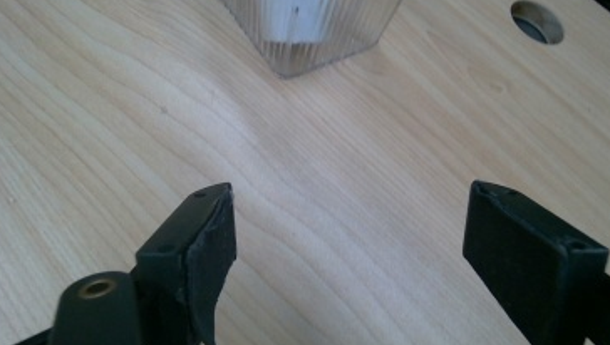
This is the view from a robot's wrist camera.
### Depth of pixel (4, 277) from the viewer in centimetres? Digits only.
14.5

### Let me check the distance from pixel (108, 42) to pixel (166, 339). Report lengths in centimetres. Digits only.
18.6

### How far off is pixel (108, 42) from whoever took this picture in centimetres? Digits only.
20.1

